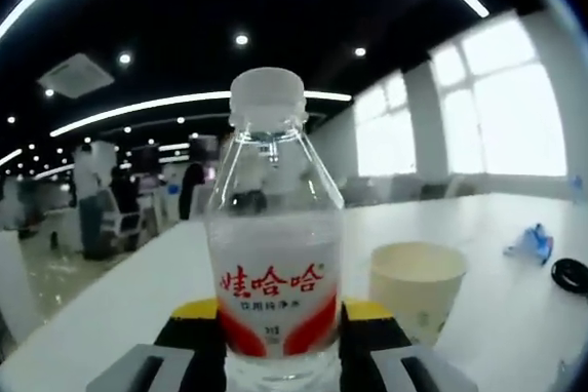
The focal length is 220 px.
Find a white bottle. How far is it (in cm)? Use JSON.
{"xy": [274, 207], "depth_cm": 7.3}
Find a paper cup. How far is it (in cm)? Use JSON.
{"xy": [408, 281], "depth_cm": 9.2}
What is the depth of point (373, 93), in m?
3.459
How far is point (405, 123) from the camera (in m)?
2.799
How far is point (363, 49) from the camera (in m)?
2.115
